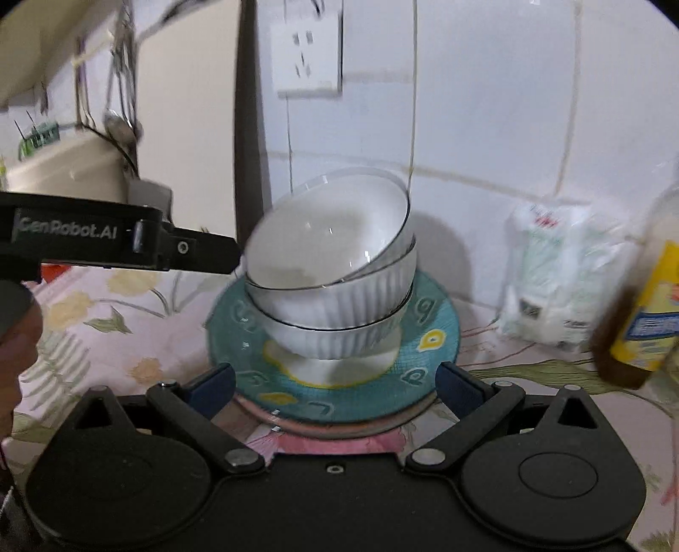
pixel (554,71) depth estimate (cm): 16
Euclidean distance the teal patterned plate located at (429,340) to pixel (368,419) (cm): 9
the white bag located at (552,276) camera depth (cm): 22
